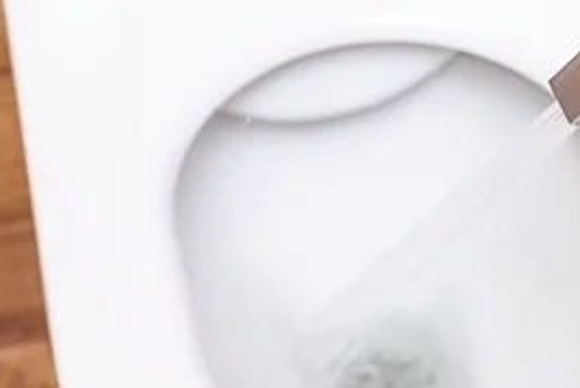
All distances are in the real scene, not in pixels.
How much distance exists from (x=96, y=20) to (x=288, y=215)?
16 centimetres

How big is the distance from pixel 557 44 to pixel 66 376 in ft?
1.02

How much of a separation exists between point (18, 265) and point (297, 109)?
366 millimetres

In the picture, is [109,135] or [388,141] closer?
[109,135]

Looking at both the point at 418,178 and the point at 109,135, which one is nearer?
the point at 109,135

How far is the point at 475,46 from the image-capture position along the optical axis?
728 millimetres

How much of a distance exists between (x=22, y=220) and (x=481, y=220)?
1.31 ft

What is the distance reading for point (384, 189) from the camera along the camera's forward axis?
813 mm

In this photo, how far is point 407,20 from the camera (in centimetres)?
73

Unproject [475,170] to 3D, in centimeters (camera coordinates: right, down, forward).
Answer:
(11, -1, 80)

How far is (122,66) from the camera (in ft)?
2.34

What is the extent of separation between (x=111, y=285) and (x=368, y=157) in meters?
0.24

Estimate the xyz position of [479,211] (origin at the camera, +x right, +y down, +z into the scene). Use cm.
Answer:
(11, 1, 77)

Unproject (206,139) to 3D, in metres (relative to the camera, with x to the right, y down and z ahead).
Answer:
(-0.05, -0.03, 0.77)

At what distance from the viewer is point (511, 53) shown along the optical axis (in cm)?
72

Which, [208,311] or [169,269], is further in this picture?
[208,311]

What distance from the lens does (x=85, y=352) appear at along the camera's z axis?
600 millimetres

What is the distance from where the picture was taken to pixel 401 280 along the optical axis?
2.64ft

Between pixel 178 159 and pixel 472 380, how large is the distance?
0.25 metres

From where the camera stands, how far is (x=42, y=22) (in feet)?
2.41

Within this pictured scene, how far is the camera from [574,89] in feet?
1.80
